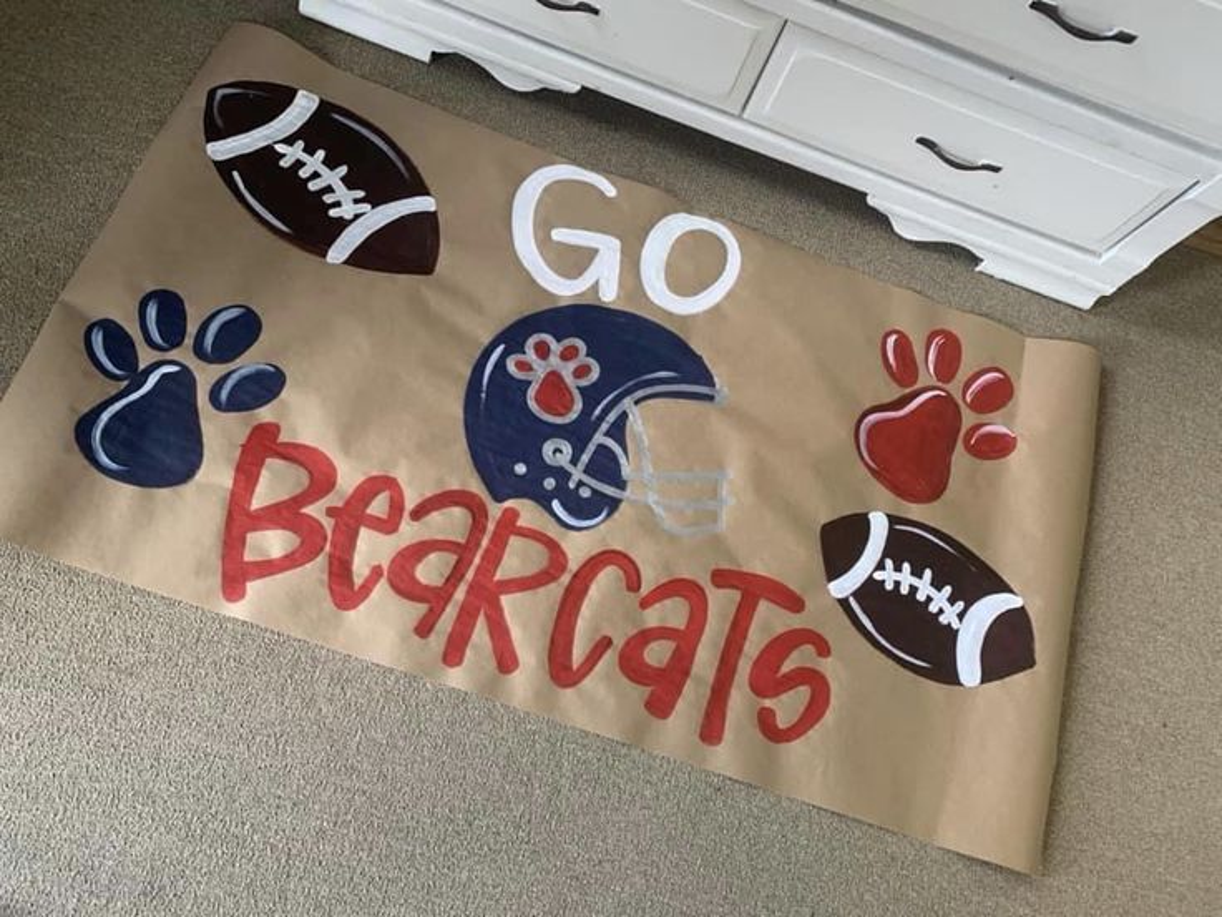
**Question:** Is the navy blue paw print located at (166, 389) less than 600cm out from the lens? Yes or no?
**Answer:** yes

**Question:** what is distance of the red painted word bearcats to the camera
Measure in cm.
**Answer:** 257

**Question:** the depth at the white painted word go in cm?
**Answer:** 282

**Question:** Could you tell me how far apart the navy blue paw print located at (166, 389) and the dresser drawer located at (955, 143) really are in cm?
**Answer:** 131

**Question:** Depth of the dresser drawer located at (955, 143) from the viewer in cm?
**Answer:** 273

